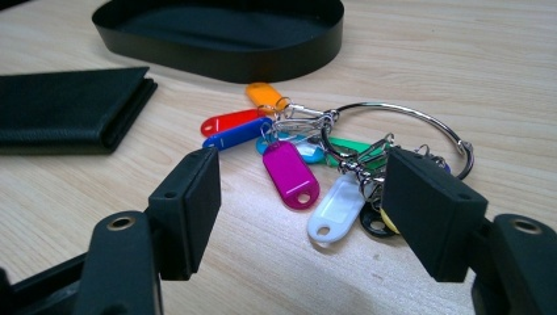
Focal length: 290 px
the key tags at pixel (289,175) depth estimate (mm):
159
sensor-to-surface at (21,97) distance (mm):
240
estimated depth of the surface at (280,225) (mm):
146
camera depth of the surface at (250,276) (mm):
129
depth of the surface at (447,61) (mm):
242
the surface at (489,253) depth estimate (mm):
63
estimated depth of the surface at (317,188) (mm):
153
